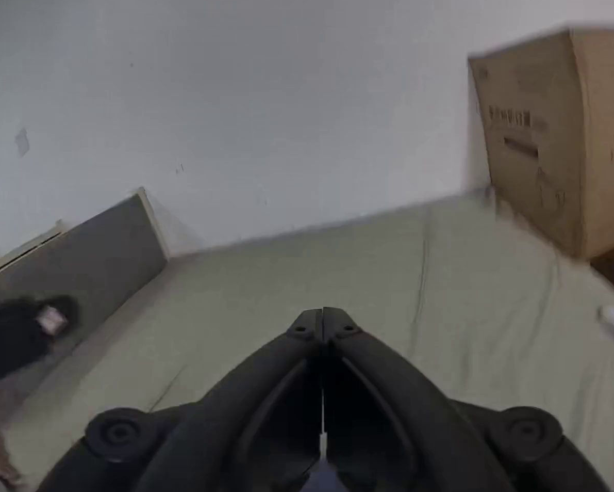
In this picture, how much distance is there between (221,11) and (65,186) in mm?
1404

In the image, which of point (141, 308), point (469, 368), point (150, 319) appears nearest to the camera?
point (469, 368)

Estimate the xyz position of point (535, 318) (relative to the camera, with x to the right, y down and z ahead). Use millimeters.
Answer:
(426, 159, 439)

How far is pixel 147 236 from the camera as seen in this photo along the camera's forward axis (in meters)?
1.272

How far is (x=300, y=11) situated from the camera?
2.698 ft

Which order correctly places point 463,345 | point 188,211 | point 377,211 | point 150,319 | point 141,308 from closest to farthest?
1. point 463,345
2. point 150,319
3. point 141,308
4. point 377,211
5. point 188,211

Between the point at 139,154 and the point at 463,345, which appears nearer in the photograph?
the point at 463,345

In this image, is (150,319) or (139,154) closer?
(150,319)

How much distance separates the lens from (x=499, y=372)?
39.0cm

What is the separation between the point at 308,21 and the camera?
838 mm

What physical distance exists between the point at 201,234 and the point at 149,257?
0.280m

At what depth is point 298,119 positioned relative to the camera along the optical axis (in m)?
1.026

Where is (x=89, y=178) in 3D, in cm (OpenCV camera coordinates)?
(-122.8, -31.9, 133.0)

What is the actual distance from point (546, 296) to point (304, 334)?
61.4cm

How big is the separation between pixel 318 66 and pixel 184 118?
0.609 metres

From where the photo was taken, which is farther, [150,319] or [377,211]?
[377,211]

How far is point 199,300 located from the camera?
3.050ft

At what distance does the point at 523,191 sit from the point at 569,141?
326 mm

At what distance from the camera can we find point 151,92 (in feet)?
3.480

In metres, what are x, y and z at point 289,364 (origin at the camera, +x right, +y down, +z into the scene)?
(-0.005, 0.036, 0.084)

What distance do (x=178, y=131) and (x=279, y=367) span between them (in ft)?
4.244

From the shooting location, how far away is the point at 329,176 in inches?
43.71

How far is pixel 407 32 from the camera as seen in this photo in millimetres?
799
